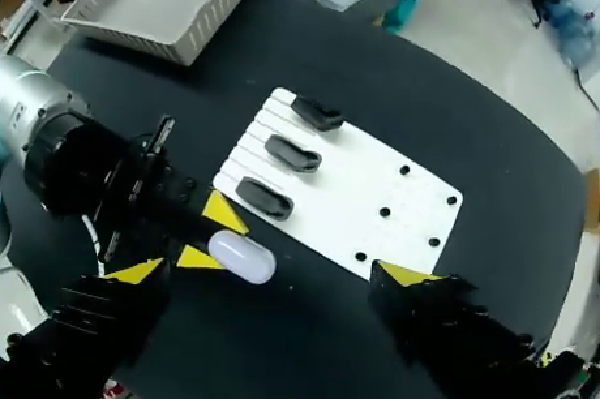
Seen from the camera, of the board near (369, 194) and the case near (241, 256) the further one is the board.
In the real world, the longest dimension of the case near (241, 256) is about 0.050 m.
